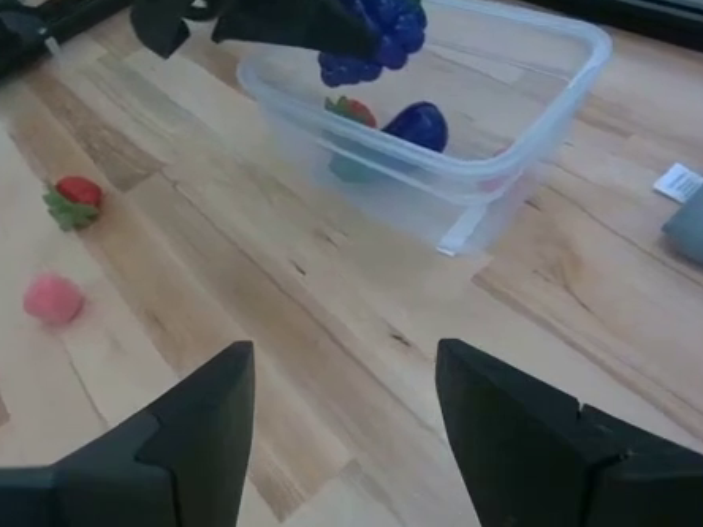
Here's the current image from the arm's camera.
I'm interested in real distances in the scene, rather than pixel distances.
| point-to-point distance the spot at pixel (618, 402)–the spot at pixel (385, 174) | 15.0 cm |
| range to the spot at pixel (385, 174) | 26.5 cm |
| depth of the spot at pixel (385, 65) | 27.4 cm |
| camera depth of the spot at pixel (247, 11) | 25.1 cm |
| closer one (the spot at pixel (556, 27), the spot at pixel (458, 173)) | the spot at pixel (458, 173) |
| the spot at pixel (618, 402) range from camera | 24.2 cm |
